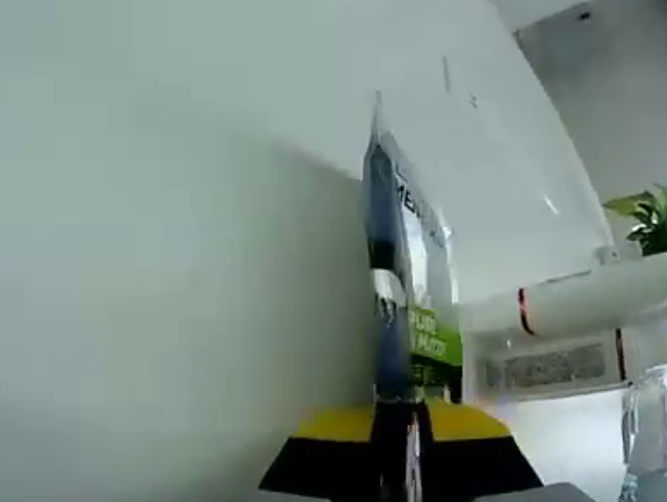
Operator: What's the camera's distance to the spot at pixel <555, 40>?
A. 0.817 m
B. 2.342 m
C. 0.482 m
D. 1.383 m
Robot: B
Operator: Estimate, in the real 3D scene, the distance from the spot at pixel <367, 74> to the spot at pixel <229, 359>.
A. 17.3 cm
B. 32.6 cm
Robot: A
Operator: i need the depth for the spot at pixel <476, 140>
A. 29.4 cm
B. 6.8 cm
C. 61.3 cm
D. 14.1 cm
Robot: A
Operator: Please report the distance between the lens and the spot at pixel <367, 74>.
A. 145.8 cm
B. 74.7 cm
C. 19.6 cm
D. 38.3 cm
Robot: C
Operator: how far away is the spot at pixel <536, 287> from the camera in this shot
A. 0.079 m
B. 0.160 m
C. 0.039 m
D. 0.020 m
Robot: B
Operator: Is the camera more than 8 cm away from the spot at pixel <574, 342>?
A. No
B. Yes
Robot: B
